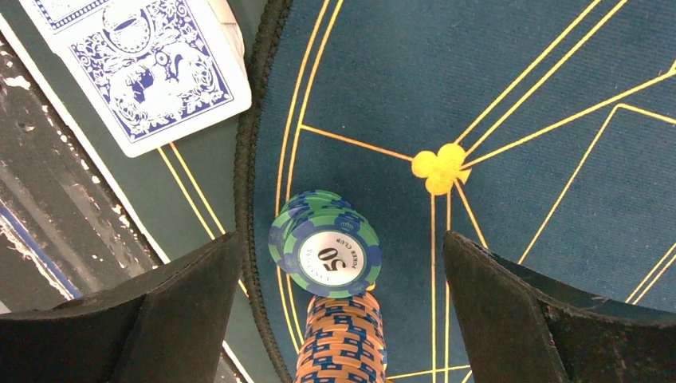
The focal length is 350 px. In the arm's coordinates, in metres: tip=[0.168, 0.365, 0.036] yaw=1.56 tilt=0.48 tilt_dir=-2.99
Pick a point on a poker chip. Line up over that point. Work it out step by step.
Poker chip: pixel (322, 238)
Spot straight below the gripper: (339, 257)
Error right in the image ≈ -0.006 m
Error up in the image ≈ 0.013 m
Image right, in the arm's axes = (cos(yaw), sin(yaw)) = (cos(1.56), sin(1.56)) = (0.011, 1.000)
Image up, in the arm's axes = (-sin(yaw), cos(yaw)) = (-1.000, 0.011)
Move = error right · image right + error up · image up = -0.006 · (0.011, 1.000) + 0.013 · (-1.000, 0.011) = (-0.013, -0.006) m
Target = tip + move = (0.168, 0.365) + (-0.013, -0.006) = (0.155, 0.359) m
Length of the move = √((-0.013)² + (-0.006)²) = 0.014 m
Already lined up (within 0.02 m)? 0.014 < 0.02, so yes
